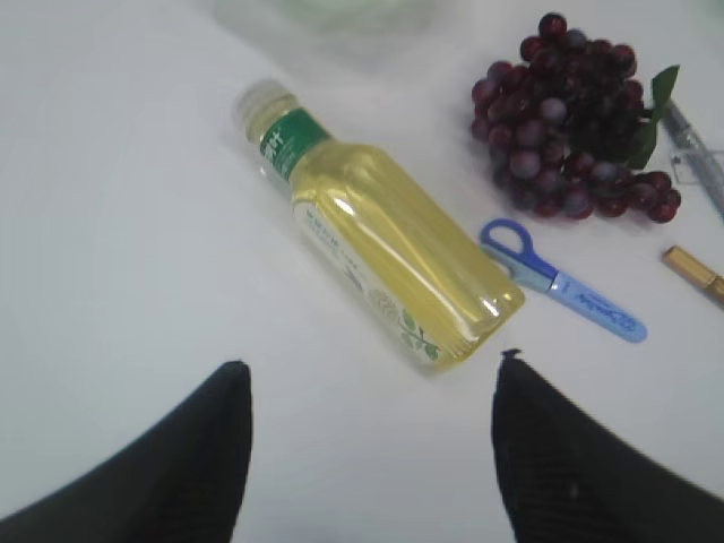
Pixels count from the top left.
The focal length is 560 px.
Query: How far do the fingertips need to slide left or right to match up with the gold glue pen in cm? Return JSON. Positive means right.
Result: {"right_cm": 21.1}
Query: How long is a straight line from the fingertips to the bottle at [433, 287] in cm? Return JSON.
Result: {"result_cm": 17.8}
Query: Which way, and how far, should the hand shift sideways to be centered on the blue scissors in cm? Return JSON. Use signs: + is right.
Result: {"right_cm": 10.4}
